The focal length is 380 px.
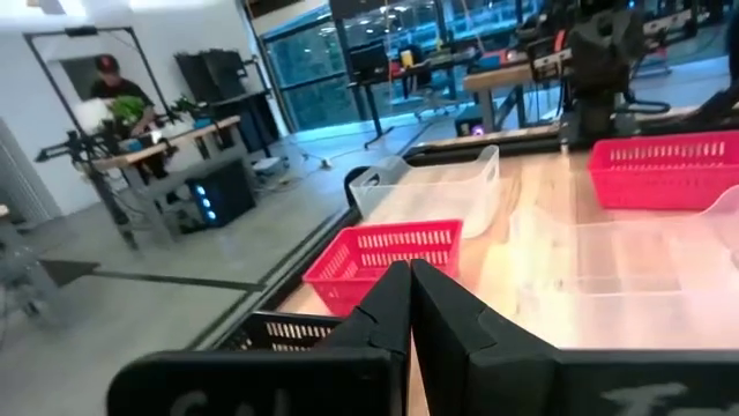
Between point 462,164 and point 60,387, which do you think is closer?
point 462,164

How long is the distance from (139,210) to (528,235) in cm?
396.0

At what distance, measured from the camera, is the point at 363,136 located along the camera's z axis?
17.044 ft

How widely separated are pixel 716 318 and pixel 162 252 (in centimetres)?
377.8

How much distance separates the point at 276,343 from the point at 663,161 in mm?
539

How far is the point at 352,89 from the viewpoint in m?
4.84

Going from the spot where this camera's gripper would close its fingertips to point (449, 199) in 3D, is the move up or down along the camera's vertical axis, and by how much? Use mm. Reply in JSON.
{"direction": "up", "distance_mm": 36}

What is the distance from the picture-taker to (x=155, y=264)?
3.15m

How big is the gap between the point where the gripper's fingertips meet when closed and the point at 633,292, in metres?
0.32

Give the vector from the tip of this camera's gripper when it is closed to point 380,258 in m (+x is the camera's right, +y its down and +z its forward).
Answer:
(-0.001, 0.039, 0.360)

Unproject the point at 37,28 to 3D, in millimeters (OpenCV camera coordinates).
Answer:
(-3287, -1798, 3632)

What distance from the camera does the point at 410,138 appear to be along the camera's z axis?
4558 mm

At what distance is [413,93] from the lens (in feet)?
16.06

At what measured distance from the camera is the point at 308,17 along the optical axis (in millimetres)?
4856

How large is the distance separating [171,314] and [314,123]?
3739 millimetres

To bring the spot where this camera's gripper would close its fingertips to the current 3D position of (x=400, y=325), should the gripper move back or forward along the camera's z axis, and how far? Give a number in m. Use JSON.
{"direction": "back", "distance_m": 0.043}

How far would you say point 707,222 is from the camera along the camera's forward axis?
1.302 feet

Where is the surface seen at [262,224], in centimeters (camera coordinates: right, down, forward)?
(-99.5, 11.5, 337.1)

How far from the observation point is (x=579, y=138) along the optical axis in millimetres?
670

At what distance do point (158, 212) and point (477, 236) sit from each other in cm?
384.2

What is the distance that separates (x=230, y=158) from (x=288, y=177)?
34.66 inches

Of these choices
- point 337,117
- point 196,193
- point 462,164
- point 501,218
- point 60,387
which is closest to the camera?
point 501,218

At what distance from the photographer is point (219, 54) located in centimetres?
459.3

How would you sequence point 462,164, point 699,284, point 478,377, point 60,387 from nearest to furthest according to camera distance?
point 478,377 → point 699,284 → point 462,164 → point 60,387

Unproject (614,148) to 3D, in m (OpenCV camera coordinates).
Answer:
(0.341, -0.090, 0.523)

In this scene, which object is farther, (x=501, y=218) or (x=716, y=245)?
(x=501, y=218)
